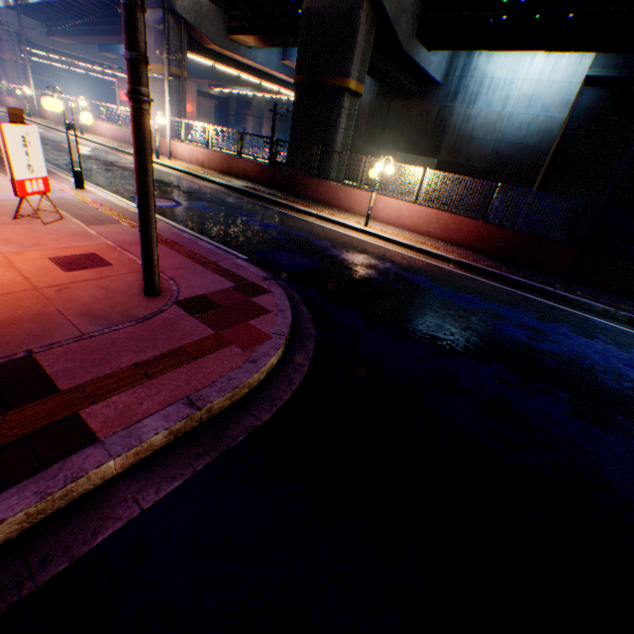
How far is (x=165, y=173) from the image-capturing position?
15883 mm

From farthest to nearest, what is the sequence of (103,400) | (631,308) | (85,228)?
(631,308) → (85,228) → (103,400)

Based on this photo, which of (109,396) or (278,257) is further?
(278,257)

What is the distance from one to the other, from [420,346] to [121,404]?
4.09 m

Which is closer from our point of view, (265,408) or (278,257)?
(265,408)

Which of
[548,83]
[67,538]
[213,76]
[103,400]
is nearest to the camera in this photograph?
[67,538]

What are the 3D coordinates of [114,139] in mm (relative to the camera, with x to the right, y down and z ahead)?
(-15038, -13200, 23531)

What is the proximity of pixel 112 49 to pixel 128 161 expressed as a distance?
3624cm

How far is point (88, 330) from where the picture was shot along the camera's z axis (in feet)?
11.8

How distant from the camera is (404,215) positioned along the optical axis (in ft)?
40.7

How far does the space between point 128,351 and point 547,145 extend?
75.1ft

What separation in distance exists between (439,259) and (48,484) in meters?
10.3

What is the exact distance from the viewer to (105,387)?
2898mm

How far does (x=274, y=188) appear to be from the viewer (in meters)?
15.8

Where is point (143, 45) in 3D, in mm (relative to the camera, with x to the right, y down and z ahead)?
(-1767, -2764, 3223)

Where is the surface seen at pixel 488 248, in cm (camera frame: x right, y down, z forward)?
(595, -238, 1098)

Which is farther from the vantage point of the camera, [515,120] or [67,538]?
[515,120]

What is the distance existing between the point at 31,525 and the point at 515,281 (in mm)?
10577

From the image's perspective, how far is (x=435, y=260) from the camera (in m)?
10.1

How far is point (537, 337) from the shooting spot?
6.21 m

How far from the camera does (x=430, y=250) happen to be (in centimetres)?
1038

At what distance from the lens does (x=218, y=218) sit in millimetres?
9930

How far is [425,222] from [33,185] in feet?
37.0
